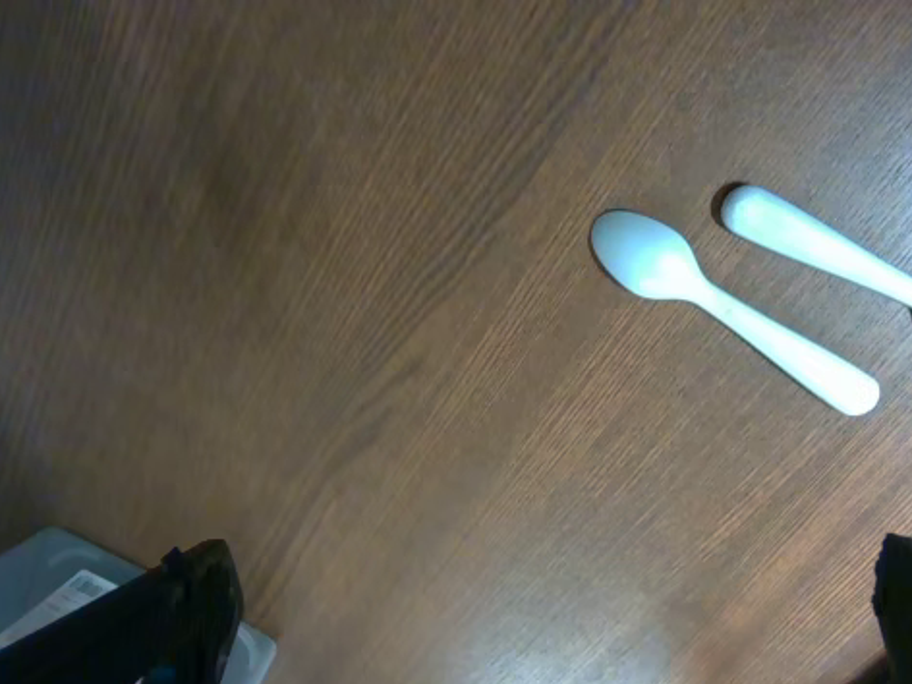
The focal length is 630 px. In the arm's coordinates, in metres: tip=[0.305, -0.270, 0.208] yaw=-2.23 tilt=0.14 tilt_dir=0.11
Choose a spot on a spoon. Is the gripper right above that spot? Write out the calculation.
Spoon: at (644, 252)
Spot straight below the gripper: (588, 273)
Error right in the picture: about 0.024 m
Error up in the picture: about 0.013 m
Picture right, in the arm's axes = (cos(yaw), sin(yaw)) = (cos(-2.23), sin(-2.23)) = (-0.612, -0.790)
Picture up, in the arm's axes = (-sin(yaw), cos(yaw)) = (0.790, -0.612)
Move = error right * picture right + error up * picture up = 0.024 * (-0.612, -0.790) + 0.013 * (0.790, -0.612) = (-0.004, -0.027) m
Goal = tip + move = (0.305, -0.270) + (-0.004, -0.027) = (0.301, -0.297) m
Length of the move = sqrt((-0.004)^2 + (-0.027)^2) = 0.027 m
Lined up (within 0.02 m)? 0.027 >= 0.02, so no
